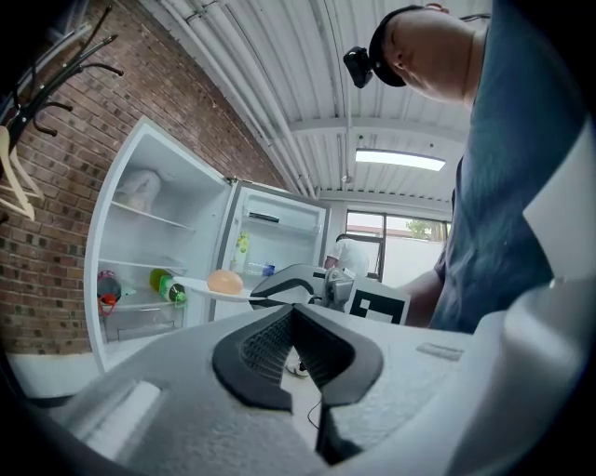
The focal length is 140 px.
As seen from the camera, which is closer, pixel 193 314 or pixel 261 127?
pixel 193 314

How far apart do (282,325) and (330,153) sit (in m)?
2.566

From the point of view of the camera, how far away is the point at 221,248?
55.6cm

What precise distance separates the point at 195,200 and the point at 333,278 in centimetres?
83.2

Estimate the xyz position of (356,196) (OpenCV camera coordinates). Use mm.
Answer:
(1360, -938, 3069)

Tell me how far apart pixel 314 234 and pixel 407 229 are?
359.2cm

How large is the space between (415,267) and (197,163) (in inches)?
165.70

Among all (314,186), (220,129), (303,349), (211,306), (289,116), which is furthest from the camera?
(314,186)

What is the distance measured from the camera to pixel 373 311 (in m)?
0.129

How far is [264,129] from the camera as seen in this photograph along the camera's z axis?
1.476m

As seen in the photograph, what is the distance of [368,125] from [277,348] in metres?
2.004

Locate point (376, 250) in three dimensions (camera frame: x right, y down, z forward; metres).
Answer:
(1.917, 0.337, 3.146)

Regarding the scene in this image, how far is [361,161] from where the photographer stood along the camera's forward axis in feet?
5.254

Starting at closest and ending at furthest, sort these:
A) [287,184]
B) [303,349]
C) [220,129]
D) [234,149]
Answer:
[303,349] < [220,129] < [234,149] < [287,184]

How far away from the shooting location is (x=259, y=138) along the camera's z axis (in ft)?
5.216

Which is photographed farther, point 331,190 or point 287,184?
point 331,190

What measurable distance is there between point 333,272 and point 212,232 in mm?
607

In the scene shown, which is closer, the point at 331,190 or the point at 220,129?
the point at 220,129

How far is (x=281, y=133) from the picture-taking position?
159.2 cm

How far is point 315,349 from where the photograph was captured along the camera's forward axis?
0.247 feet

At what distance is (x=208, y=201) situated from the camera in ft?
2.091

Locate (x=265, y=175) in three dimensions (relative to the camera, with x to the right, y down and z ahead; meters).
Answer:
(-0.474, -0.919, 1.965)

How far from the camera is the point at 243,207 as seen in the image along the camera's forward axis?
58.5cm
